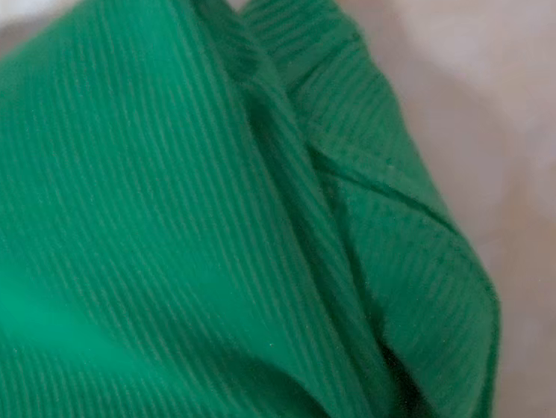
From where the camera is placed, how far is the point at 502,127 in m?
0.092

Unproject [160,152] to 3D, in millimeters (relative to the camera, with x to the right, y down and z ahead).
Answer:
(-21, -11, 103)

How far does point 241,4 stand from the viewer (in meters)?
0.109

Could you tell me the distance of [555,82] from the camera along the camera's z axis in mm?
87

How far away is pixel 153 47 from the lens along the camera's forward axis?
10.2 cm

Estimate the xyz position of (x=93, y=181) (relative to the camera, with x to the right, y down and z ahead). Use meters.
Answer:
(-0.036, -0.006, 0.111)

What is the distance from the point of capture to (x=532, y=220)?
3.61 inches

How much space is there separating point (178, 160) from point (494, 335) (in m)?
0.070

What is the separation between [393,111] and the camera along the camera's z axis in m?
0.098

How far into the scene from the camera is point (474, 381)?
92 millimetres

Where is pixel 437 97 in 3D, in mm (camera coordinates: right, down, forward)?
(33, -21, 96)

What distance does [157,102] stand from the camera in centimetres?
10.2

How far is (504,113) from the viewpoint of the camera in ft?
0.300
